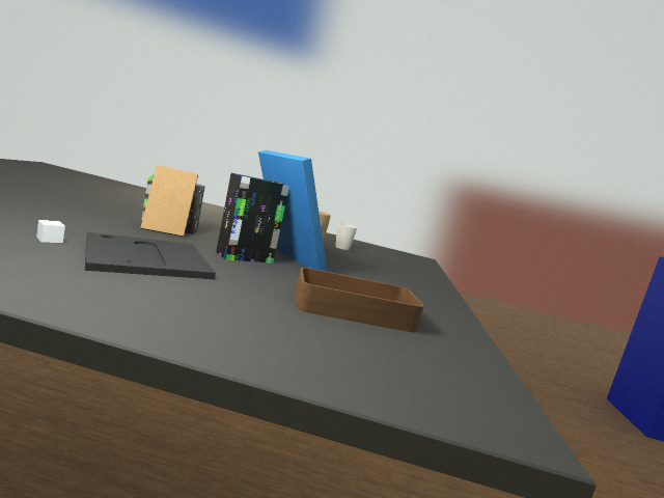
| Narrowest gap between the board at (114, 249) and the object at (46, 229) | 29 mm |
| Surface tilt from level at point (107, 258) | 1° |
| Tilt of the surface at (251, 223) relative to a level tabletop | 90° |
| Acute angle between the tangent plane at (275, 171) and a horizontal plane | 66° |
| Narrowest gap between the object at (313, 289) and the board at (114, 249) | 119 mm |
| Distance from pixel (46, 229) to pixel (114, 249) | 96 mm |
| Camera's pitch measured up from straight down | 81° |
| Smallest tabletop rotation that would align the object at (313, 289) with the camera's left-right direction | 6° |
